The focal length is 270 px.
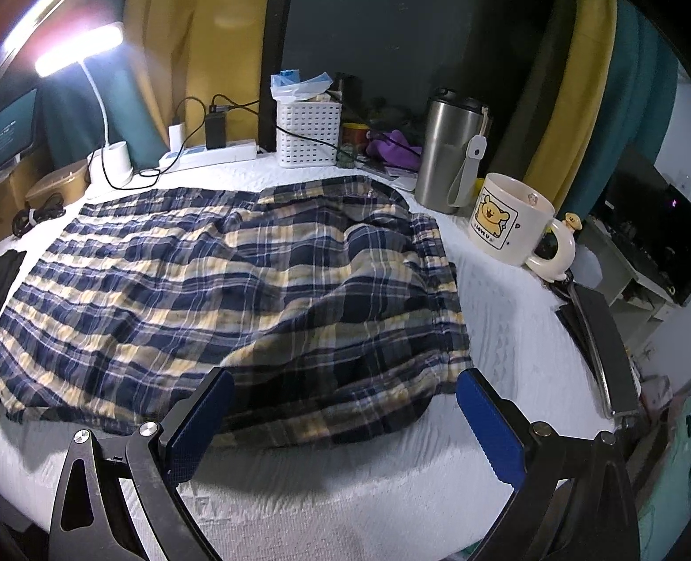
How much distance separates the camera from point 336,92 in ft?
1.16

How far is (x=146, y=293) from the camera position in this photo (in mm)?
180

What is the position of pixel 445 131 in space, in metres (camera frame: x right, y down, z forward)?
(0.120, -0.182, 0.280)

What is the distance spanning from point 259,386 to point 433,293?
0.408 ft

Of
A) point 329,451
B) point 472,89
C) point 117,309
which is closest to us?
point 329,451

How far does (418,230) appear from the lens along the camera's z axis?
0.21 m

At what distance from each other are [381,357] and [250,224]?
15.7cm

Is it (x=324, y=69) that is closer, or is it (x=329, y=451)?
(x=329, y=451)

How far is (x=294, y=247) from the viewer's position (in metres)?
0.21

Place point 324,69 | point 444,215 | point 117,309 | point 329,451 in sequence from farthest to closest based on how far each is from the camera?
1. point 324,69
2. point 444,215
3. point 117,309
4. point 329,451

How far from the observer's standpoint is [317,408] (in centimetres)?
12.9

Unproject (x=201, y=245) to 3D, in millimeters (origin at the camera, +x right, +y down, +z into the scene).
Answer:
(-121, -31, 206)

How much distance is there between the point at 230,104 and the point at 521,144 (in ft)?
2.12

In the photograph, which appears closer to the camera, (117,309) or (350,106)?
(117,309)

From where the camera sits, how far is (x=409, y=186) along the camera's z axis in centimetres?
38.9

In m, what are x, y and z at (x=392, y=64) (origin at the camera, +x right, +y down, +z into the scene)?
(0.097, -0.448, 0.425)

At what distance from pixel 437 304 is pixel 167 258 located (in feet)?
0.73

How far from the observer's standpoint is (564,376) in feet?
0.57

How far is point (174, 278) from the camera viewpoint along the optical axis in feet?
0.64

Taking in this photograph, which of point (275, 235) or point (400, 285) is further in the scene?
point (275, 235)

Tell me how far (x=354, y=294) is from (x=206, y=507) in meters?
0.15

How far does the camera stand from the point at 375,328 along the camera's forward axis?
0.16m

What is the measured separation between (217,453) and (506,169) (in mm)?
755
